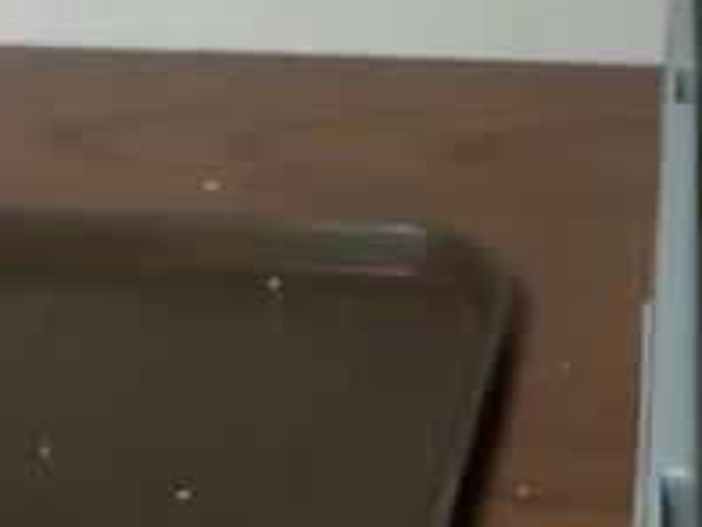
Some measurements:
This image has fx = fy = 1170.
Can you estimate how far the surface at (91, 485) is from the surface at (141, 320)?
a: 86 millimetres
b: 172 millimetres
a

Tell me how far it is between the surface at (549, 152) and the surface at (567, 442).
a: 625 millimetres
b: 430 millimetres
c: 296 millimetres
d: 203 millimetres
d

Work out how much farther the surface at (549, 152) lies from the camera than the surface at (567, 442) does.
a: 571 millimetres
b: 93 millimetres
c: 170 millimetres
d: 312 millimetres
c

